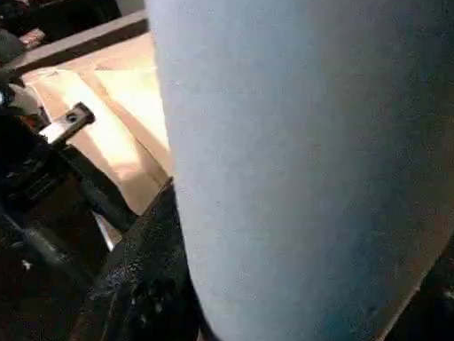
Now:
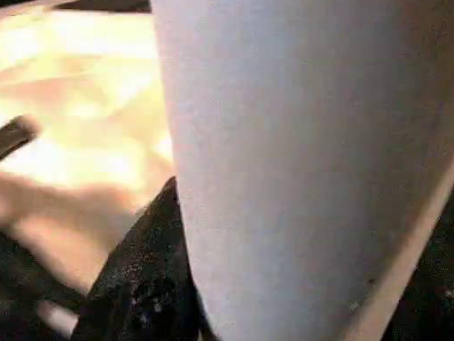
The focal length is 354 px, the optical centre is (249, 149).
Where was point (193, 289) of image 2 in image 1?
on the gripper
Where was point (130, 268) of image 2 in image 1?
on the gripper
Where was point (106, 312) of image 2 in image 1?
on the gripper
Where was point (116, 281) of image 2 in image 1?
on the gripper
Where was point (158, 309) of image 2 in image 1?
on the gripper
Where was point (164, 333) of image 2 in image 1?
on the gripper
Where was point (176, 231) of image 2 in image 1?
on the gripper
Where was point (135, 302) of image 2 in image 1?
on the gripper
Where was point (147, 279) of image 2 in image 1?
on the gripper
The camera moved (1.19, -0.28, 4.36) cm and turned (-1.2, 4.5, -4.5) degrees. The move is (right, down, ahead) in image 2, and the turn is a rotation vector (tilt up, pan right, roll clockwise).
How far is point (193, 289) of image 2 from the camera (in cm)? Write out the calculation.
Same point in image 1: it moves with the camera, so can't triangulate
Estimated depth ≈ 7.4 cm
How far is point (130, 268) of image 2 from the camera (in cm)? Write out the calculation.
Same point in image 1: it moves with the camera, so can't triangulate
Estimated depth ≈ 7.0 cm
